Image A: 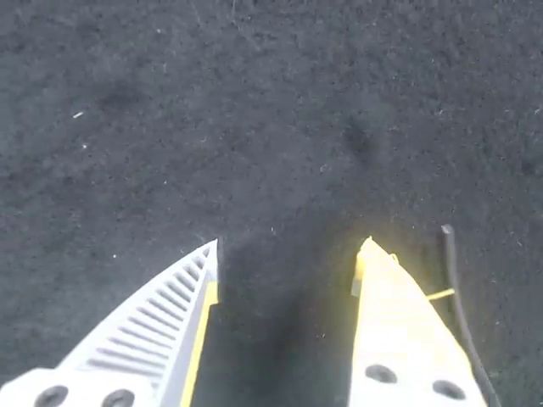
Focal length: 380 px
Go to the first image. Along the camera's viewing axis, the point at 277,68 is 0.150 m out.
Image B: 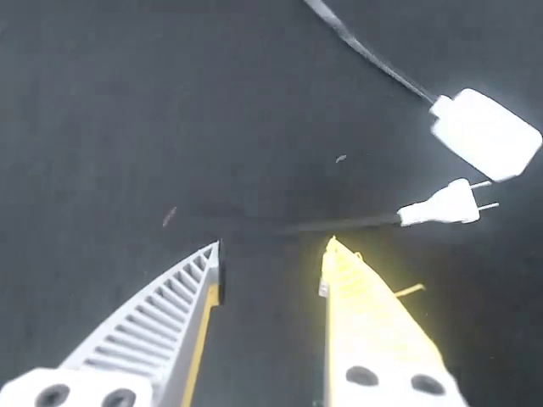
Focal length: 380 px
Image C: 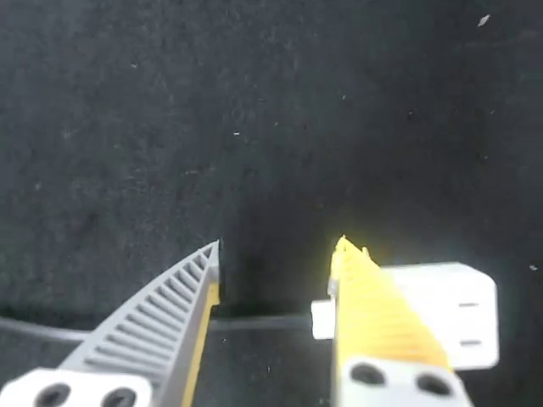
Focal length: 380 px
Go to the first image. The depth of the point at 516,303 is 0.179 m.
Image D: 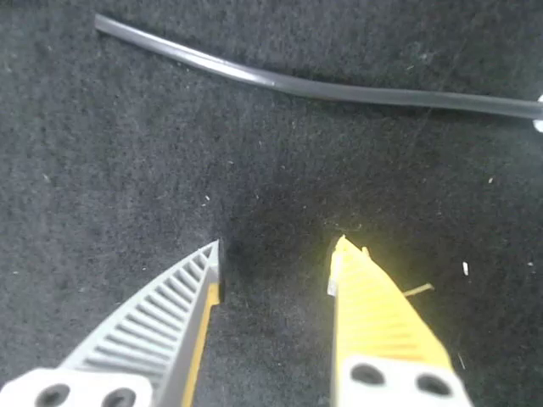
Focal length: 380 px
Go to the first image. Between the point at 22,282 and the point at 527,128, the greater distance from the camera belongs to the point at 527,128.
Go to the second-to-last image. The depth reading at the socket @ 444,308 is 0.114 m.
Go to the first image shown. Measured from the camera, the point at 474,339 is 0.172 m away.
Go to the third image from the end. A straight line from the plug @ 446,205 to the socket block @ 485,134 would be 0.045 m long.
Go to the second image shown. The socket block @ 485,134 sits 0.213 m from the camera.
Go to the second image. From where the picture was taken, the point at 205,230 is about 0.209 m away.
